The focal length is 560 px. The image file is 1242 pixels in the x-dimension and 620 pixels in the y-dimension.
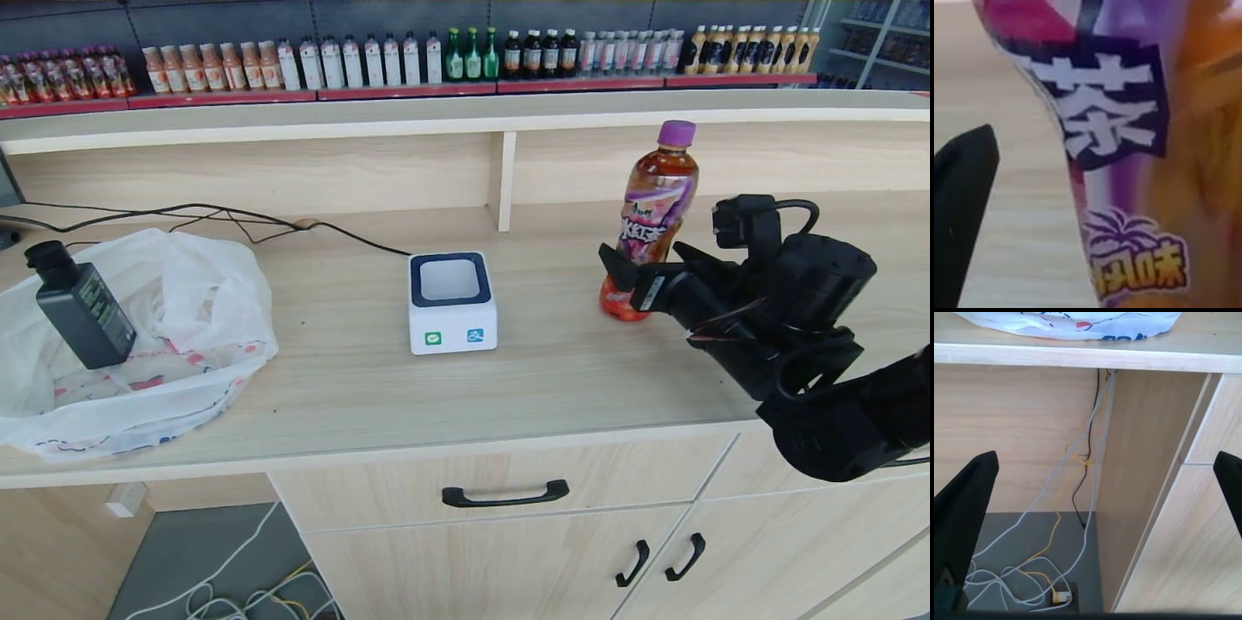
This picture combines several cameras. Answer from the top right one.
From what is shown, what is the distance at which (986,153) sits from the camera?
0.389 ft

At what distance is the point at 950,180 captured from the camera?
106mm

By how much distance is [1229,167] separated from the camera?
0.084 metres

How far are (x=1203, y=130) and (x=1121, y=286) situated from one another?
44 mm

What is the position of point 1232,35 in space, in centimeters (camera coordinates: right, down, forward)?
(1.9, -1.5, 6.9)

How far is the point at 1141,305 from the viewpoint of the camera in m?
0.111

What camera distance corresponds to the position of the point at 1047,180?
0.273 m

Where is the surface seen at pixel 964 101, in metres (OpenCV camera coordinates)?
(-0.072, -0.031, 0.352)

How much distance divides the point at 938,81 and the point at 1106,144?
1.050 feet

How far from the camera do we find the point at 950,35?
17.41 inches

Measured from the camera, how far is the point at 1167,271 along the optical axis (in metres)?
0.101

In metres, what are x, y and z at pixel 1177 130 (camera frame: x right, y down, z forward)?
(0.013, -0.003, 0.079)

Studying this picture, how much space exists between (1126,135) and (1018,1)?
0.077 feet

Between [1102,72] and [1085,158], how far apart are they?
18 mm

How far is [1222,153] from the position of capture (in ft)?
0.269

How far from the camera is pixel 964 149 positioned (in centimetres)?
11.4
